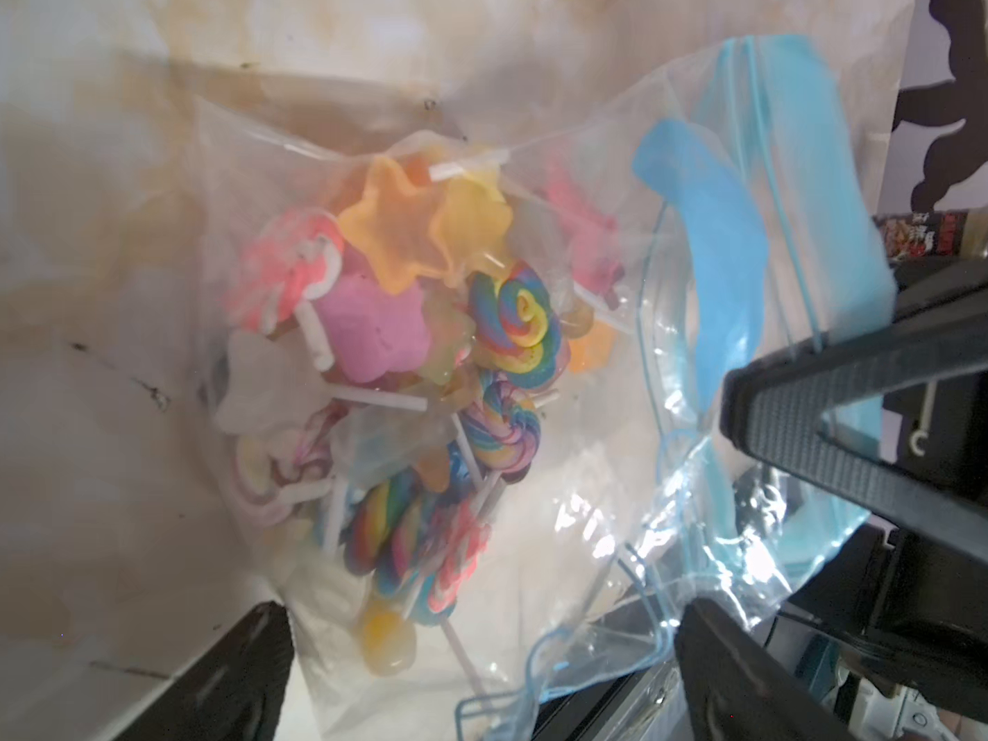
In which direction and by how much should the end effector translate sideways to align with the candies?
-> left 0.018 m
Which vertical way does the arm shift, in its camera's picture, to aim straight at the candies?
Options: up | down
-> up
